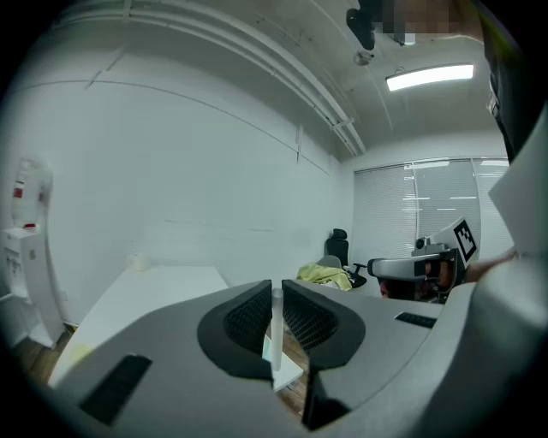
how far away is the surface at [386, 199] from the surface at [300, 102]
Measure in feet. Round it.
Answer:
7 feet.
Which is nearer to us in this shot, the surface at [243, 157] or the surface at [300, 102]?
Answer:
The surface at [243, 157].
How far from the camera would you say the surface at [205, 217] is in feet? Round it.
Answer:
3 feet.
